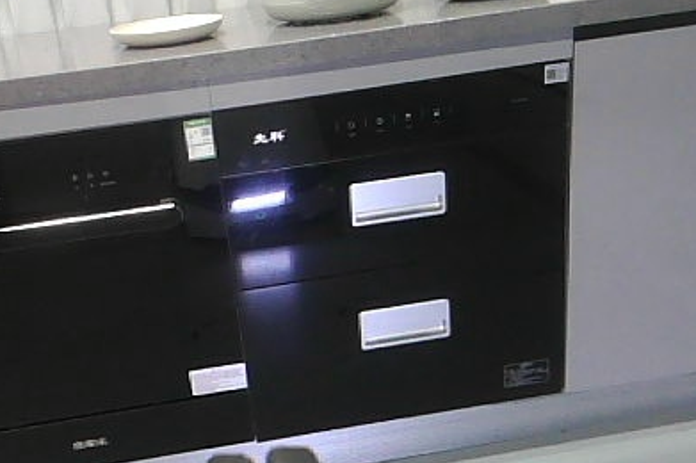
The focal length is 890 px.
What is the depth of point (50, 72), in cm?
135.5
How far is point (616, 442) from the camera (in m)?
1.682
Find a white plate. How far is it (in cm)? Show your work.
Location: (182, 27)
Edges: (115, 37), (219, 24)
Size in pixels = √((219 - 115)² + (37 - 24)²) = 105 px
Real size ≈ 17.1 cm
Distance from the camera = focal length × real size / size in pixels = 890 × 17.1 / 105 = 144.9 cm
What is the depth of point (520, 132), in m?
1.462
